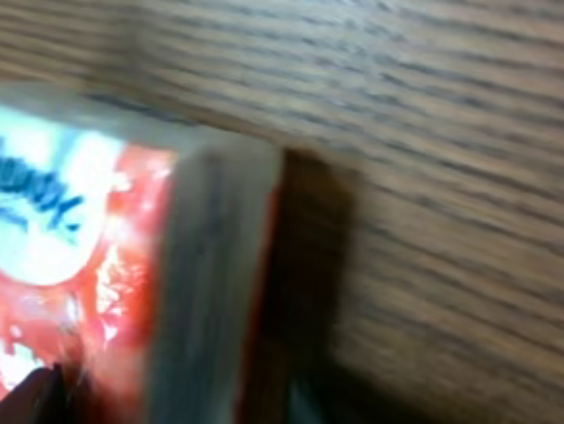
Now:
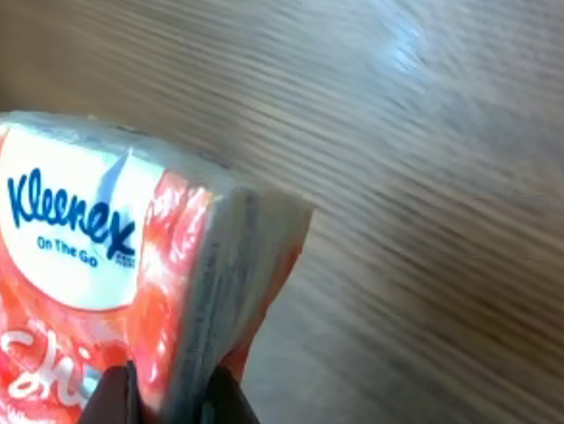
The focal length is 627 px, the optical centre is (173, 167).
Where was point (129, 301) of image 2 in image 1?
moved
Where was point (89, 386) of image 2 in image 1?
moved
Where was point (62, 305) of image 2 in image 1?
moved
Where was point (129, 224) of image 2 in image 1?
moved
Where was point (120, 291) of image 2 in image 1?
moved
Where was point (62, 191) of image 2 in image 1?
moved
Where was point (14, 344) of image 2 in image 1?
moved
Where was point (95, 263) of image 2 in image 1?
moved
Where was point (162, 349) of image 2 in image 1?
moved
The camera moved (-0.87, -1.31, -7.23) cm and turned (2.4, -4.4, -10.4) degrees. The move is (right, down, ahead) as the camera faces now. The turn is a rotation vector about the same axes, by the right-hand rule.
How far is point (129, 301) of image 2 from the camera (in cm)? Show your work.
In image 1: it moved, so can't triangulate
Depth by eye ≈ 9.1 cm
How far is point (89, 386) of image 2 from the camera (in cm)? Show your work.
In image 1: it moved, so can't triangulate
Depth by eye ≈ 9.9 cm
